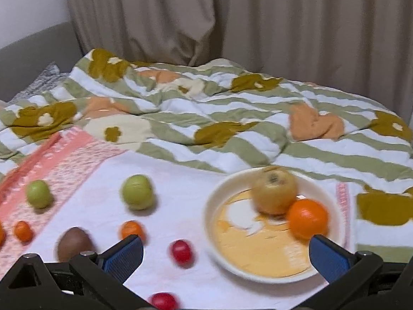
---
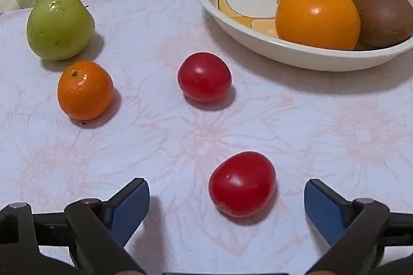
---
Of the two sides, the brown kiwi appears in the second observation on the right.
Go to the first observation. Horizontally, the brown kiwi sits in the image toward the left.
